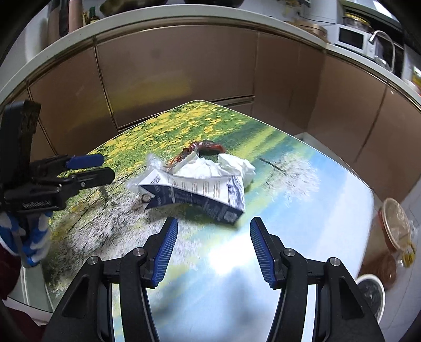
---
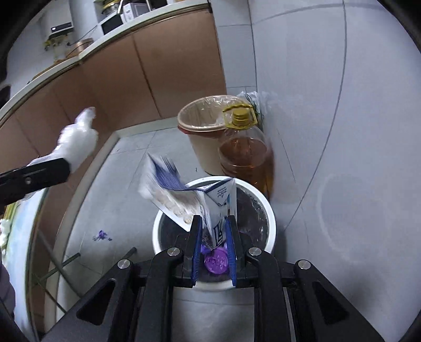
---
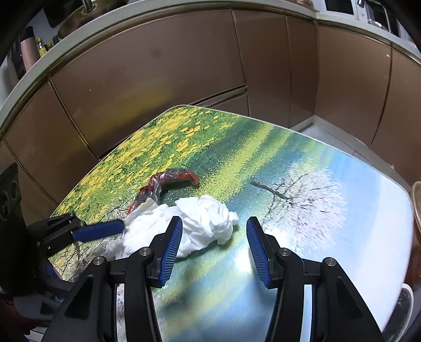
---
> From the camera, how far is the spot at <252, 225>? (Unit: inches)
4.3 inches
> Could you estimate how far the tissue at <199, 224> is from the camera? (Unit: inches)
5.5 inches
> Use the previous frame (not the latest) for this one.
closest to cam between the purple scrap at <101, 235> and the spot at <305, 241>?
the spot at <305, 241>
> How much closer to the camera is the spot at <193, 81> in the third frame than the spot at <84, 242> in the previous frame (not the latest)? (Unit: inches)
6.4 inches
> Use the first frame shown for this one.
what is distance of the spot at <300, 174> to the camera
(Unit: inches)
10.6 inches
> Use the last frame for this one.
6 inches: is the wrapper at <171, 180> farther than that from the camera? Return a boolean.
true
